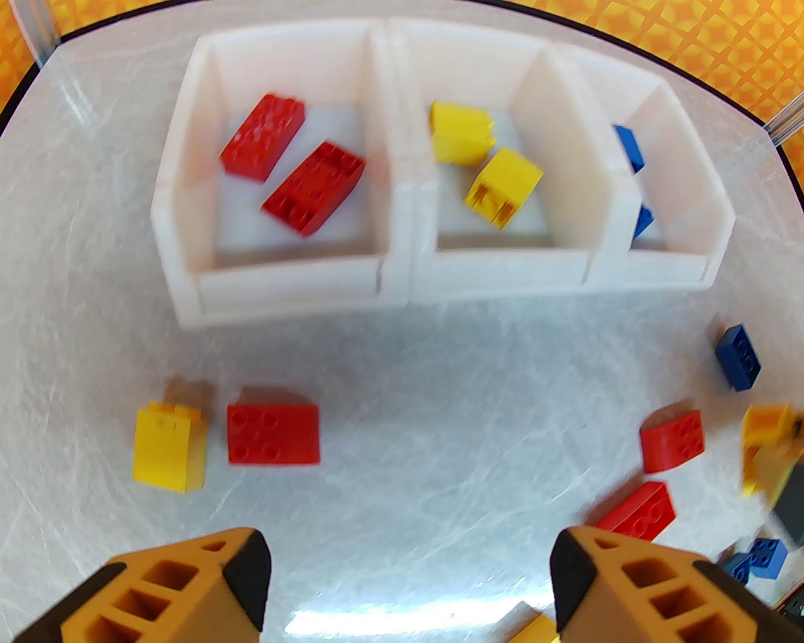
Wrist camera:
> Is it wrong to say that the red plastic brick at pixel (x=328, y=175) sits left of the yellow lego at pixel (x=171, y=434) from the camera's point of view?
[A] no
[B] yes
[B] yes
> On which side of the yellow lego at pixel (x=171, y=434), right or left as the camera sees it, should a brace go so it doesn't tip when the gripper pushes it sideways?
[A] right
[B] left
[B] left
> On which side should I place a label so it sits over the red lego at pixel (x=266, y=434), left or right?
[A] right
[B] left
[B] left
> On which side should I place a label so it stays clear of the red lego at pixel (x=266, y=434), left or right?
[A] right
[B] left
[A] right
